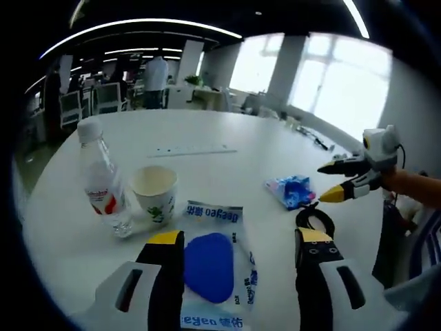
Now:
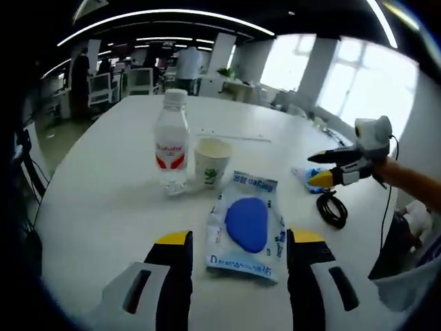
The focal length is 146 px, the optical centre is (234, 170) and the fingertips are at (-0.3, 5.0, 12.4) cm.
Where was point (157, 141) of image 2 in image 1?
[85, 184]
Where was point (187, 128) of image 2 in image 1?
[108, 166]
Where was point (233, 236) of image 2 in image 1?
[192, 285]
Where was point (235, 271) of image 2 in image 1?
[196, 329]
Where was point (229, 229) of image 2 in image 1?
[185, 278]
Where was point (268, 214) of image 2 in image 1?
[233, 251]
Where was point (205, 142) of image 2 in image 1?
[144, 174]
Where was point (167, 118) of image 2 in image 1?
[87, 156]
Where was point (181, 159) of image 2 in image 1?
[113, 202]
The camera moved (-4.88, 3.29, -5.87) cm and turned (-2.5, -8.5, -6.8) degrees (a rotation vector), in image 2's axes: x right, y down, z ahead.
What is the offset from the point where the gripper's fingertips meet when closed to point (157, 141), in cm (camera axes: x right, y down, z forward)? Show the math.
Same point in image 1: (85, 184)
Lens distortion: too large to triangulate
Depth ≈ 17.6 cm
Right of the camera ≈ -10.5 cm
Down from the camera ≈ -3.9 cm
Offset = (right, down, depth) − fingertips = (-10.5, -3.9, 17.6) − (-0.3, 5.0, 12.4) = (-10.2, -8.9, 5.2) cm
Is that point where the fingertips would close? no
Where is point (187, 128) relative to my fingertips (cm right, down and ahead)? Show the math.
Same point in image 1: (108, 166)
Lens distortion: too large to triangulate
Depth ≈ 19.1 cm
Right of the camera ≈ -6.6 cm
Down from the camera ≈ -5.8 cm
Offset = (right, down, depth) − fingertips = (-6.6, -5.8, 19.1) − (-0.3, 5.0, 12.4) = (-6.3, -10.8, 6.7) cm
Is that point where the fingertips would close? no
